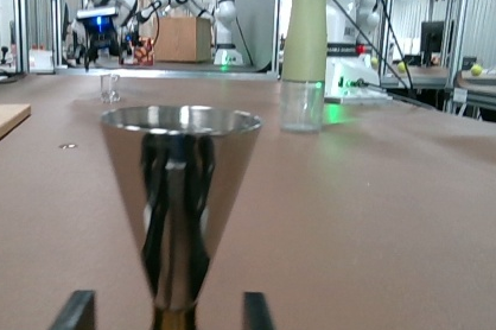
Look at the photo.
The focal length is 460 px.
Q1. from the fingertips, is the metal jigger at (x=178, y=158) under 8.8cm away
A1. Yes

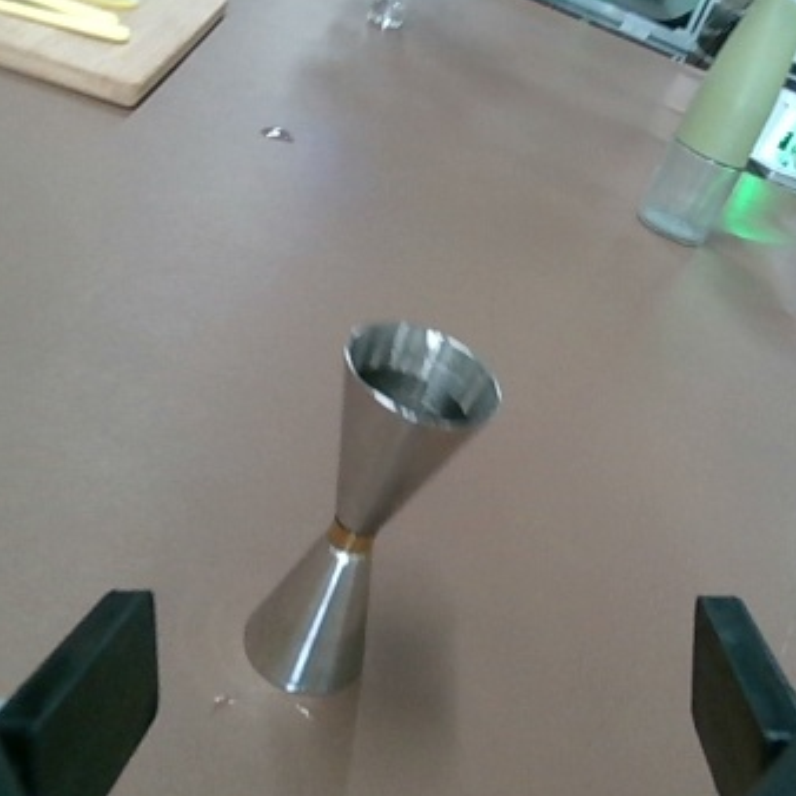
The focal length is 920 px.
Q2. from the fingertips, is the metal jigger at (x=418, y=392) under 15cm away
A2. Yes

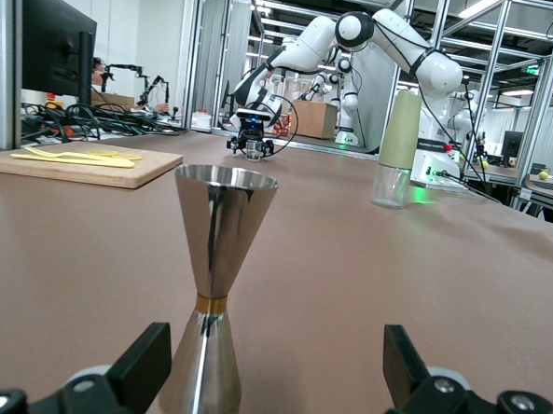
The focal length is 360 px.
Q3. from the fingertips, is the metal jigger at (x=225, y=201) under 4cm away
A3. No

